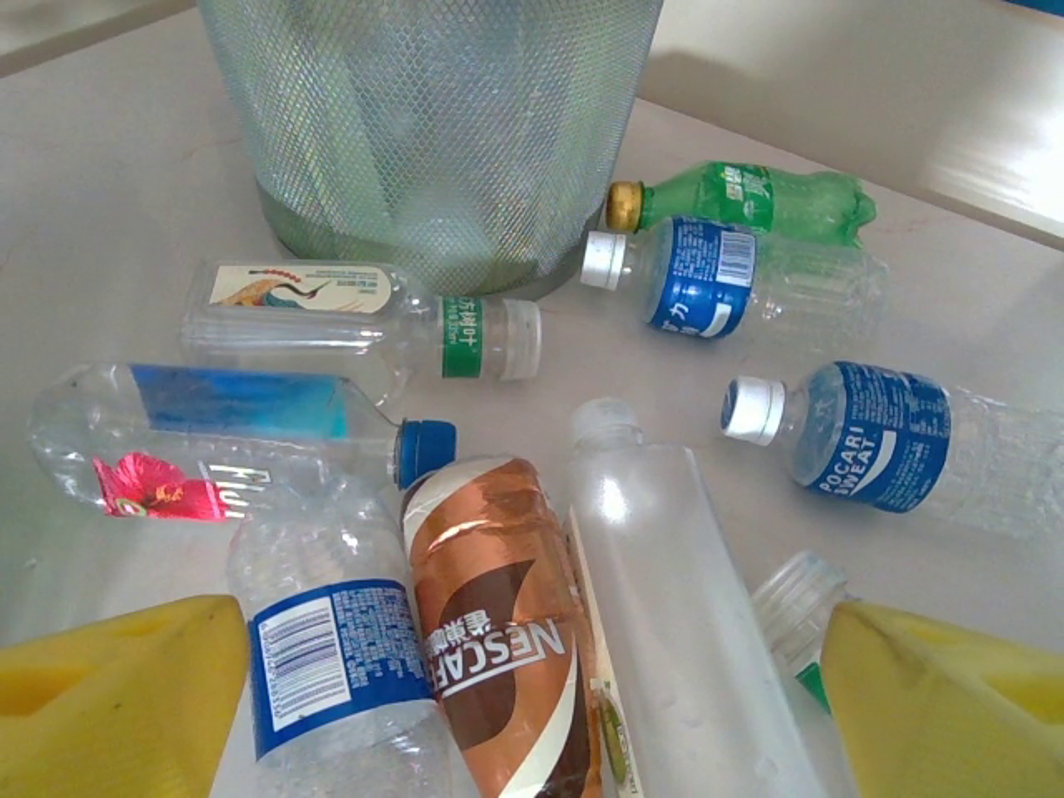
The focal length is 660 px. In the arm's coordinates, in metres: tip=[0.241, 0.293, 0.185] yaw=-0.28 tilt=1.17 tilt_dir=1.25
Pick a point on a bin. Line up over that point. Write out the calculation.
Bin: pixel (433, 117)
Spot straight below the gripper: below the image
Offset right in the image ≈ -0.040 m
Offset up in the image ≈ 0.230 m
Image right, in the arm's axes = (cos(yaw), sin(yaw)) = (cos(-0.28), sin(-0.28)) = (0.961, -0.276)
Image up, in the arm's axes = (-sin(yaw), cos(yaw)) = (0.276, 0.961)
Move = offset right × image right + offset up × image up = -0.040 × (0.961, -0.276) + 0.230 × (0.276, 0.961) = (0.025, 0.232) m
Target = tip + move = (0.241, 0.293) + (0.025, 0.232) = (0.266, 0.525) m
Length of the move = √(0.025² + 0.232²) = 0.233 m
Lined up before moving (within 0.02 m)? 0.233 ≥ 0.02, so no
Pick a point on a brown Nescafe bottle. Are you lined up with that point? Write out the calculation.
Brown Nescafe bottle: pixel (499, 640)
Spot straight below the gripper: below the image
Offset right in the image ≈ 0.000 m
Offset up in the image ≈ 0.040 m
Image right, in the arm's axes = (cos(yaw), sin(yaw)) = (cos(-0.28), sin(-0.28)) = (0.961, -0.276)
Image up, in the arm's axes = (-sin(yaw), cos(yaw)) = (0.276, 0.961)
Move = offset right × image right + offset up × image up = 0.000 × (0.961, -0.276) + 0.040 × (0.276, 0.961) = (0.011, 0.038) m
Target = tip + move = (0.241, 0.293) + (0.011, 0.038) = (0.252, 0.331) m
Length of the move = √(0.011² + 0.038²) = 0.040 m
Lined up (within 0.02 m)? 0.040 ≥ 0.02, so no
